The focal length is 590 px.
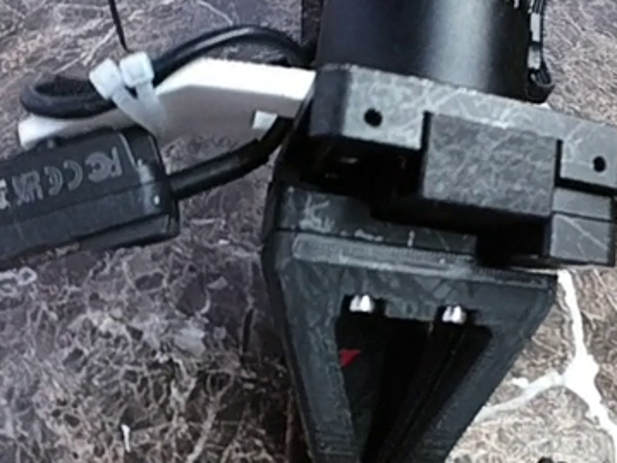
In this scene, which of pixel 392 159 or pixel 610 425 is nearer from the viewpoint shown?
pixel 392 159

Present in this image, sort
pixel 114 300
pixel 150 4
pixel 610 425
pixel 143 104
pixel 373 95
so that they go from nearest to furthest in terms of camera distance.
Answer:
pixel 373 95 < pixel 143 104 < pixel 610 425 < pixel 114 300 < pixel 150 4

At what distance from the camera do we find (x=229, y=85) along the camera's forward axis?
11.9 cm

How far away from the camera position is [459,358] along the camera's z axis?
13.5 centimetres

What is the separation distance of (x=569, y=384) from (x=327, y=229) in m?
0.117

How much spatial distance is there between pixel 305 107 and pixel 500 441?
0.394ft

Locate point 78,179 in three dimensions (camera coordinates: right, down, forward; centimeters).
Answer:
(-5.0, -1.1, 12.0)

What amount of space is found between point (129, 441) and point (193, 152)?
13.8 centimetres

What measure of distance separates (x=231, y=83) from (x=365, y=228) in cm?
4.1

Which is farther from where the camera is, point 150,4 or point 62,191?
point 150,4

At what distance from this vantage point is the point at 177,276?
206mm

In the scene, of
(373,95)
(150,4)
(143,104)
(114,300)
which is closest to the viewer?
(373,95)

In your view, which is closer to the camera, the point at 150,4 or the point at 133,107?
the point at 133,107

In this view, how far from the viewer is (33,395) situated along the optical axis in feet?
0.556

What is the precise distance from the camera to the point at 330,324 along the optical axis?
0.404ft

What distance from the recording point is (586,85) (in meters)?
0.313

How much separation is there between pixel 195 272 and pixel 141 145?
0.294ft

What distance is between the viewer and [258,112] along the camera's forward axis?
129mm

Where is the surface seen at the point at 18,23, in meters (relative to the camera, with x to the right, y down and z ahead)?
(-0.187, -0.130, 0.331)

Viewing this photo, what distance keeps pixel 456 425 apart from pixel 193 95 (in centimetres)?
9.6

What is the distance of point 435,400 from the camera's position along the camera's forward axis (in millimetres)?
135

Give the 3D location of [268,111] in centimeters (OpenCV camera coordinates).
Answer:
(-0.9, -2.6, 12.7)

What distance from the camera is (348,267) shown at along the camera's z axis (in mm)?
120
